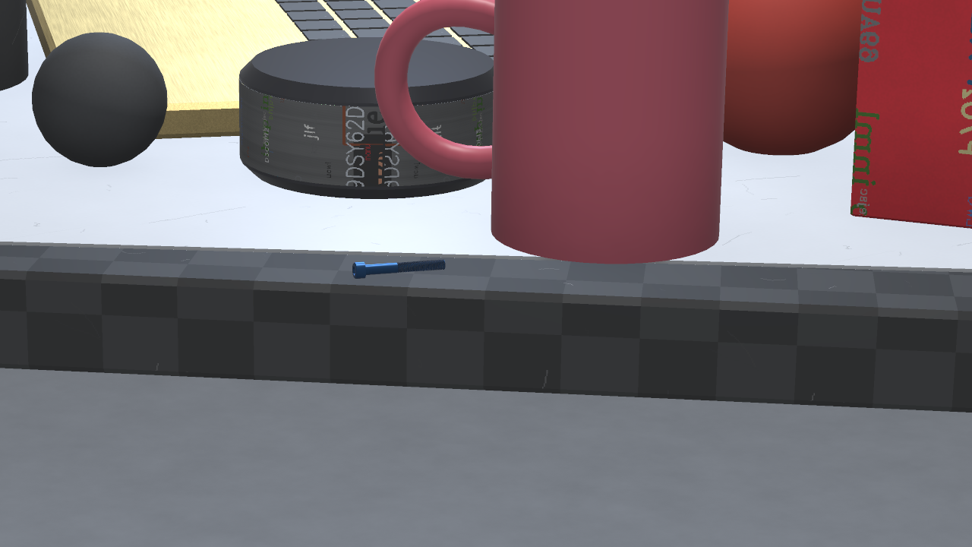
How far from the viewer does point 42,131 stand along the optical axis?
847mm

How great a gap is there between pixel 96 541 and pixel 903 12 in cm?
168.7

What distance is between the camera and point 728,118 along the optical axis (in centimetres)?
86.4

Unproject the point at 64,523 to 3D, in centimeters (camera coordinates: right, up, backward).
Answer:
(-38.0, -22.6, -242.0)

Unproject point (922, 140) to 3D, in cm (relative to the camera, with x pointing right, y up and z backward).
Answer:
(13.0, 4.0, -80.0)

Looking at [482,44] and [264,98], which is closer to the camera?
[264,98]

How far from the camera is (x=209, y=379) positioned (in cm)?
281.2

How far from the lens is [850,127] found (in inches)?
34.28

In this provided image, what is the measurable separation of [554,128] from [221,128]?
0.590 ft

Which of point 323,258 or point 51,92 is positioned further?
point 51,92

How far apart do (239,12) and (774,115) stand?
0.27 m

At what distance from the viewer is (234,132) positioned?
899mm

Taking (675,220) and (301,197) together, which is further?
(301,197)

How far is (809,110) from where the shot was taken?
856 millimetres

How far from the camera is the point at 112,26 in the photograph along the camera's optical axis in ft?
3.33

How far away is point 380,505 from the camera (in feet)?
8.12

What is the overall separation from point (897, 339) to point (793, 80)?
14.7cm

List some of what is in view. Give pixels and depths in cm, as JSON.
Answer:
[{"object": "ball", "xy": [99, 99], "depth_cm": 83.3}, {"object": "can", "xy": [341, 121], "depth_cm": 81.5}]
